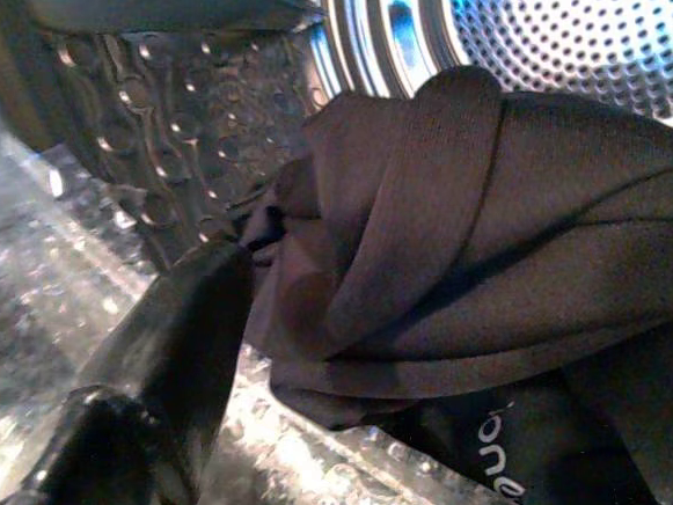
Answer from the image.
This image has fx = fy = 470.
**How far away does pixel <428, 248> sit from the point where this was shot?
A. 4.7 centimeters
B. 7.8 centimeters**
B

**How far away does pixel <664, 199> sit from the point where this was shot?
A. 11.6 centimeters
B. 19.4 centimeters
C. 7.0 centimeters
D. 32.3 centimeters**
C

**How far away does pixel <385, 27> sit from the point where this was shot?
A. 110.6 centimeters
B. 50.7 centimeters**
B

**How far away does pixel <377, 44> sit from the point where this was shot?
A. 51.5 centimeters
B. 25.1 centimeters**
A

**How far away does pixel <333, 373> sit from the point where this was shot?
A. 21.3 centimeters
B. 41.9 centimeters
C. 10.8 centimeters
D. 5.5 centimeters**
C

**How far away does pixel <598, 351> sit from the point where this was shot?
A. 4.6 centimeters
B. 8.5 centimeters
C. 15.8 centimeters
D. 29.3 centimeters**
B

